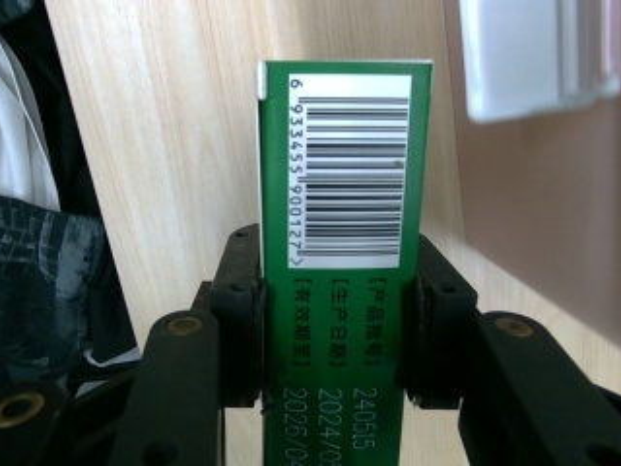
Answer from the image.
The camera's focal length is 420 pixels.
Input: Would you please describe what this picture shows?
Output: A black two-jawed gripper is holding a green box with a barcode and Chinese text above a light wood-grain surface, with a white plastic object at the upper right and dark fabric at the left.
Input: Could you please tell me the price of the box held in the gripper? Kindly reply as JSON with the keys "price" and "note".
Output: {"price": null, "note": "The price can't be told from this photo."}
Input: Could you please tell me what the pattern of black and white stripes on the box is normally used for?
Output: Scanning to identify the product.
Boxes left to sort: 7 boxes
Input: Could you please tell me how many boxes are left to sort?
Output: 7 boxes
Input: Which of these is closer to the viewer: the green carton seen at <346, 241> or the point at <491, 136>?
Output: green carton seen at <346, 241>
